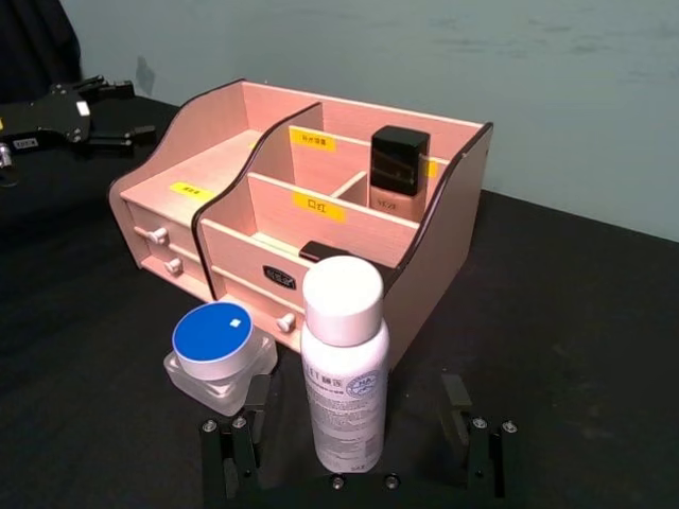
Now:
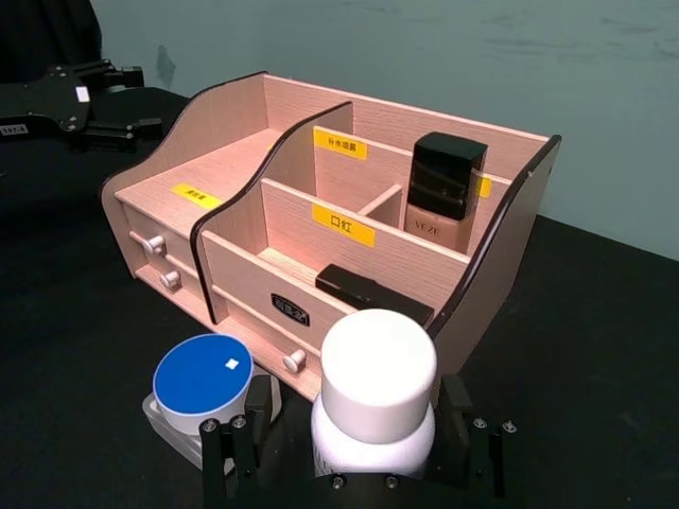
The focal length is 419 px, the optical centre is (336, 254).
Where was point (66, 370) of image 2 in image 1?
[91, 346]
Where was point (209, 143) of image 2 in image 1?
[198, 145]
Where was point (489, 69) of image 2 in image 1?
[441, 66]
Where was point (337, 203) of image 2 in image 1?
[314, 190]
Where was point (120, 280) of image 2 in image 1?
[127, 271]
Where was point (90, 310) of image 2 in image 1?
[105, 297]
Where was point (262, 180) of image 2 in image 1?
[248, 174]
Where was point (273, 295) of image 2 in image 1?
[264, 267]
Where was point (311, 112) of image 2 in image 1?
[286, 114]
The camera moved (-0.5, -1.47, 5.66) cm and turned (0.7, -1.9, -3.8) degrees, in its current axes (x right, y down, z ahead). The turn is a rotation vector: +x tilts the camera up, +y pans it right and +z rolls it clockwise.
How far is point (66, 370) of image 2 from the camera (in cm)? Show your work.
Same point in image 1: (91, 346)
Lens distortion: small
Corrected for the turn = (91, 346) rotated by (-0.7, 1.9, 3.8) degrees = (103, 334)
Shift in x = 103 − 66 = 37 px
Pixels from centre = 103 − 336 = -233 px
Depth = (focal length × move right − pixels from centre × move ahead) / shift = (419 × (-0.5) − (-233) × 5.66) / 37 = (-209.5 − (-1318.78)) / 37 = 1109.28 / 37 = 30.0 cm
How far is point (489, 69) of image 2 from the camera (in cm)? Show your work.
Same point in image 1: (441, 66)
Lens distortion: small
Corrected for the turn = (441, 66) rotated by (-0.7, 1.9, 3.8) degrees = (467, 78)
Shift in x = 467 − 489 = -22 px
Pixels from centre = 467 − 336 = 131 px
Depth = (focal length × move right − pixels from centre × move ahead) / shift = (419 × (-0.5) − 131 × 5.66) / (-22) = (-209.5 − 741.46) / (-22) = -950.96 / (-22) = 43.2 cm
